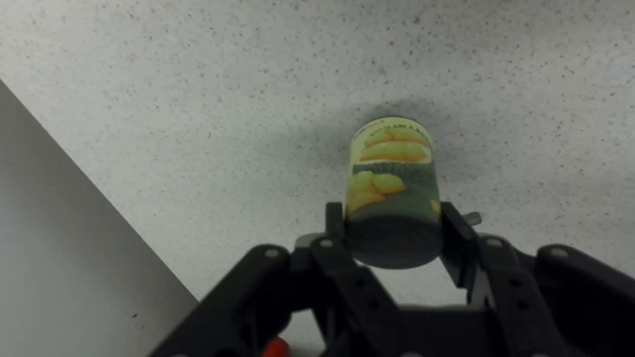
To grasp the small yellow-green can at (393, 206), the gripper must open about 4 cm.
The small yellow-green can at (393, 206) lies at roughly 15 cm from the camera.
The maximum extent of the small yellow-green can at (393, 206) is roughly 8 cm.
